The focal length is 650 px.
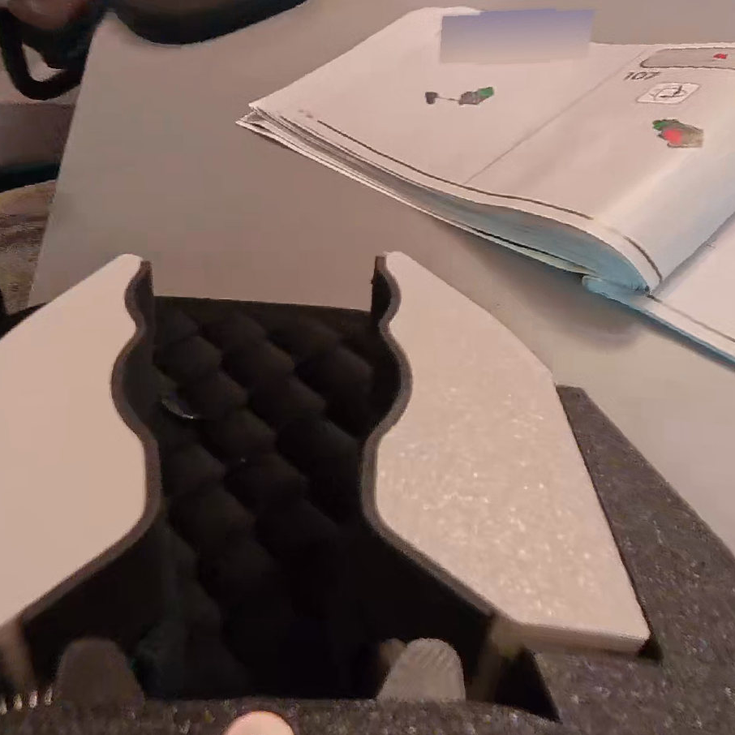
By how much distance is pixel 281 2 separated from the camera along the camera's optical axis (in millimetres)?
359

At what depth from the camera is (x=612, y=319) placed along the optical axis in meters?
0.21

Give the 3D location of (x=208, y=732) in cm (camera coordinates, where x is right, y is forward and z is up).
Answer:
(-1.3, 5.3, -2.8)

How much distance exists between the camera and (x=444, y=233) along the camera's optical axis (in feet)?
0.79

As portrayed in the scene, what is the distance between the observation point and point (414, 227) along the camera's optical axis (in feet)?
0.80

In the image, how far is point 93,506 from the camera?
7.2 centimetres

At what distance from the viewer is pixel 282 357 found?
18.6 centimetres

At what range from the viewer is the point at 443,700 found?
62mm

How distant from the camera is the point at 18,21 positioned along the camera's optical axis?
0.680 feet

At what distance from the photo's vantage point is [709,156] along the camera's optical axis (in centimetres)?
22.4

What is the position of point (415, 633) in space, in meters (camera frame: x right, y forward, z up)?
(0.004, 0.076, -0.028)
